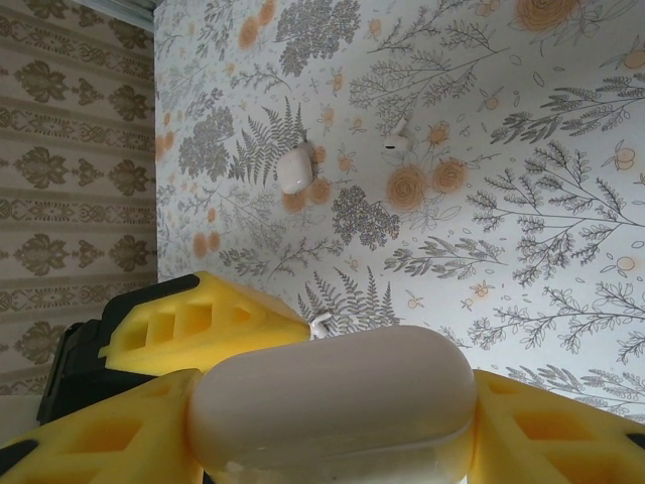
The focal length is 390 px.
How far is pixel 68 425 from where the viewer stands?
70 mm

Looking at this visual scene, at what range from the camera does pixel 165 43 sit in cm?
67.6

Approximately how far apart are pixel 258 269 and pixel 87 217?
1.264 feet

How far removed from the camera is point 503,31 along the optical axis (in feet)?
0.98

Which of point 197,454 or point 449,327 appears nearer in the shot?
point 197,454

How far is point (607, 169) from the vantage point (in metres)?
0.26

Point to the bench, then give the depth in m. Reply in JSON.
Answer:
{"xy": [544, 202], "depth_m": 0.282}

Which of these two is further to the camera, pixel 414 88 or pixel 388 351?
pixel 414 88

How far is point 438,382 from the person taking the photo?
2.75 inches

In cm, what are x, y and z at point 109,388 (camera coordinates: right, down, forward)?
(-6.5, 4.4, 11.7)

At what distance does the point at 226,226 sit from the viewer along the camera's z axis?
0.55 metres

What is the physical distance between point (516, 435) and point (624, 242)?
0.25 m

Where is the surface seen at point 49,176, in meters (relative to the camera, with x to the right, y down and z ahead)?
(-0.455, -0.107, 0.642)

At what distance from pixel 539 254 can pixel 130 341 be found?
271 millimetres

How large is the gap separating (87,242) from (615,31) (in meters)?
0.75

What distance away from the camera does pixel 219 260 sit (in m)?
0.56

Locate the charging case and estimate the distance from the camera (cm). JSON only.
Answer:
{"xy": [333, 398], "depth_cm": 6.8}

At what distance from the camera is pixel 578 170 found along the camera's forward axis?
0.27 metres
